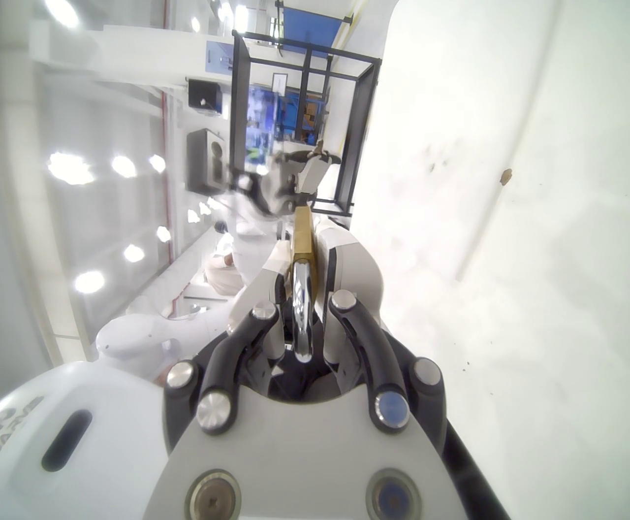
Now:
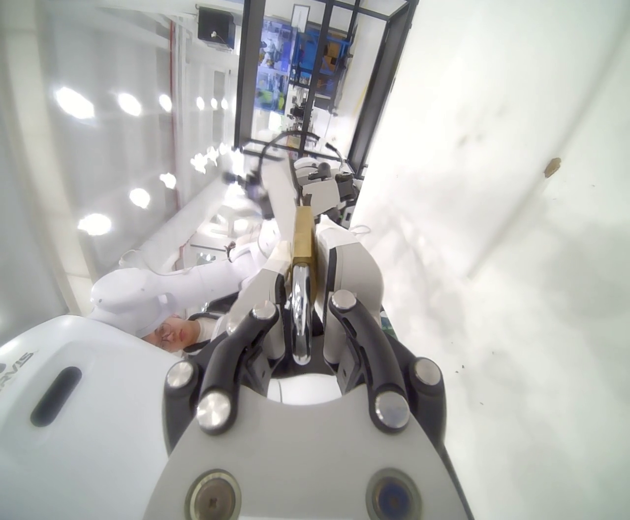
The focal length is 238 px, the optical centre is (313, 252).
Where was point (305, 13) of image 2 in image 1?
[284, 79]
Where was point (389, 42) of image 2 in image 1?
[359, 98]
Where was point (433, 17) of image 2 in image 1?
[394, 75]
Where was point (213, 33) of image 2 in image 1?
[203, 101]
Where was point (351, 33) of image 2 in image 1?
[325, 93]
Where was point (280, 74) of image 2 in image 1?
[265, 132]
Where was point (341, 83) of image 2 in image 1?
[321, 136]
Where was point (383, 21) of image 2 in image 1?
[352, 82]
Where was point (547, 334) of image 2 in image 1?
[530, 312]
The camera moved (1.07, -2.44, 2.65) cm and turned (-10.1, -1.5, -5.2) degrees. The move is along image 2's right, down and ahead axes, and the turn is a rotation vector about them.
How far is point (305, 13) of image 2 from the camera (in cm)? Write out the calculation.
Match in image 1: (284, 79)
Lens distortion: too large to triangulate
Depth by eye: about 325.4 cm
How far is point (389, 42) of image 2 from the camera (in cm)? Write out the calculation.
Match in image 1: (359, 98)
Lens distortion: too large to triangulate
Depth by eye: about 98.5 cm
